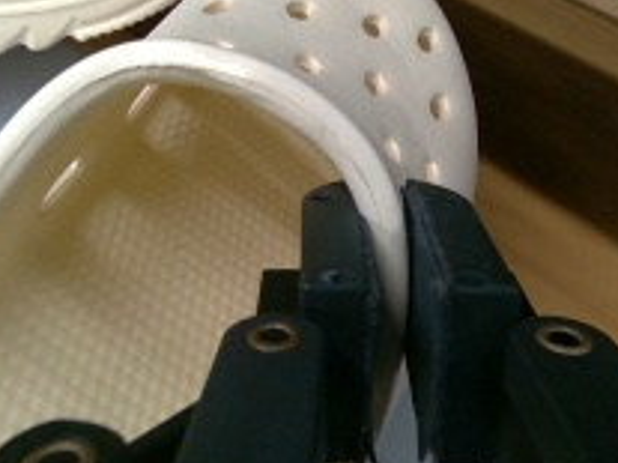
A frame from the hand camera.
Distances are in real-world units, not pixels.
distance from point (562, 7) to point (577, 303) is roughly 18.4 centimetres
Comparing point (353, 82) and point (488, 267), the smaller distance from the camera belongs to point (488, 267).
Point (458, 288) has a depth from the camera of 7.6 centimetres.
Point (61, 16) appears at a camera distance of 22.1 centimetres.
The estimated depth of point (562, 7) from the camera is 33.6 centimetres.
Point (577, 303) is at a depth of 22.8 centimetres.
